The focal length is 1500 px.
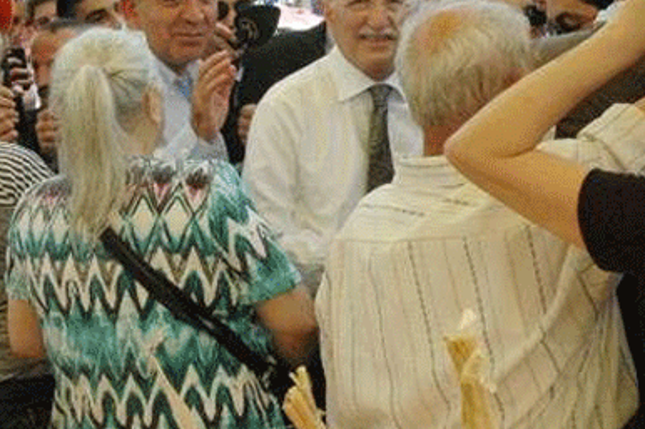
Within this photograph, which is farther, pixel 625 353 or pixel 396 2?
pixel 396 2

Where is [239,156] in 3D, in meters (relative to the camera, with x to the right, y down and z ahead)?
(-0.21, -0.15, 3.86)

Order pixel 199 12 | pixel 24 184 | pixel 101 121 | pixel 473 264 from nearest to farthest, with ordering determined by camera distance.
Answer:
pixel 473 264 → pixel 101 121 → pixel 24 184 → pixel 199 12

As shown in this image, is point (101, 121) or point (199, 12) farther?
point (199, 12)

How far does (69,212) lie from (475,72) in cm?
78

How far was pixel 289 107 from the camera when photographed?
3.16m

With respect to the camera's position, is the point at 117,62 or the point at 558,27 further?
the point at 558,27

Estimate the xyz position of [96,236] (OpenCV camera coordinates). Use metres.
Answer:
(-0.37, 0.04, 2.48)

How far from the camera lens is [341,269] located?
7.44 ft

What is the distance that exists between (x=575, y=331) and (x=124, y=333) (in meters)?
0.80

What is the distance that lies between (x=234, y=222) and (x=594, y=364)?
0.65 meters

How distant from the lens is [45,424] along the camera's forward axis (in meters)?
3.12

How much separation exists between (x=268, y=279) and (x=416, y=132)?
0.83 metres

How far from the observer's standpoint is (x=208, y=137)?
10.7 ft

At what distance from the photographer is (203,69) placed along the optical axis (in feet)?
10.5

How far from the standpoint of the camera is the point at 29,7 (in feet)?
18.2

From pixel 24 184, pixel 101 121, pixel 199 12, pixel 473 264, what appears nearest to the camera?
pixel 473 264

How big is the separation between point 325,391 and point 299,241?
382 mm

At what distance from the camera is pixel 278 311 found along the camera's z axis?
2.52 metres

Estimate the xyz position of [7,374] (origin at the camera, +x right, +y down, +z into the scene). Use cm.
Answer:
(-65, 33, 308)

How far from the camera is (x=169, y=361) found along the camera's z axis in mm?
2497

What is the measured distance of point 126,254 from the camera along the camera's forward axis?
2468mm

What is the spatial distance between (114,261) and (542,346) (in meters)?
0.77
